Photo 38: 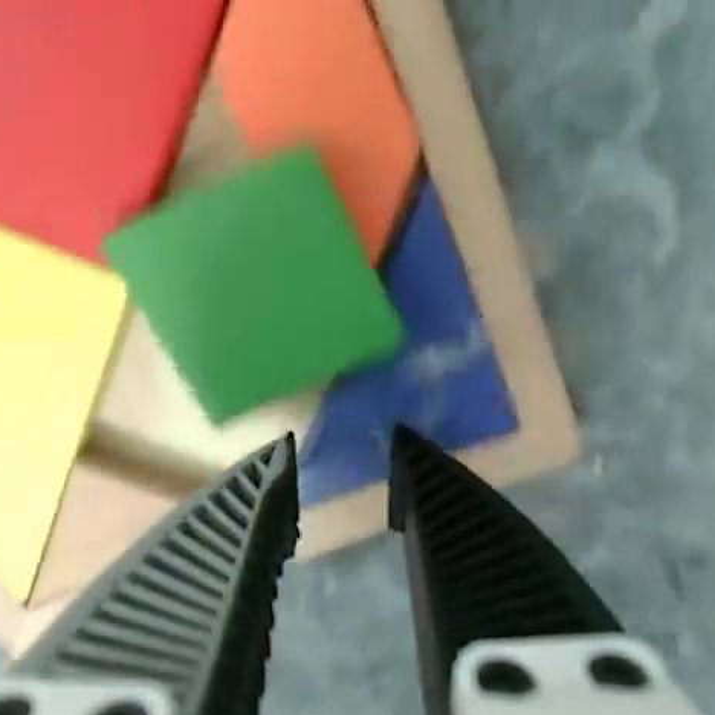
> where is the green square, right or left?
left
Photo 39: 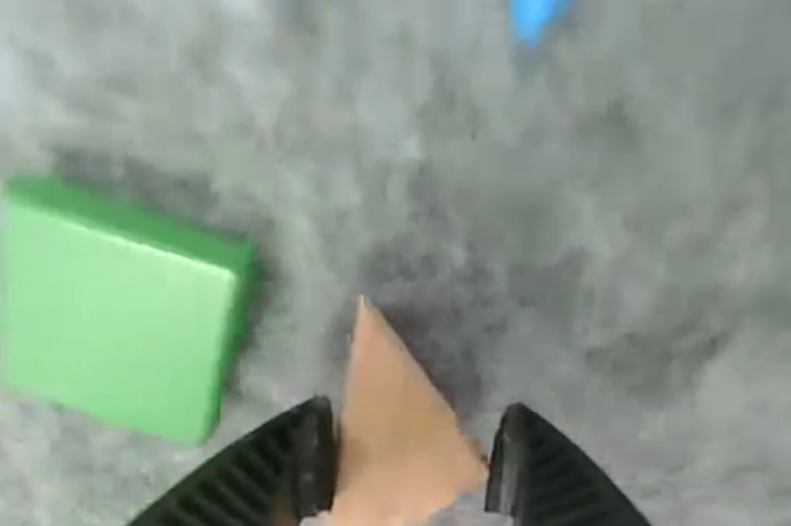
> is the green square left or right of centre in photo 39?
left
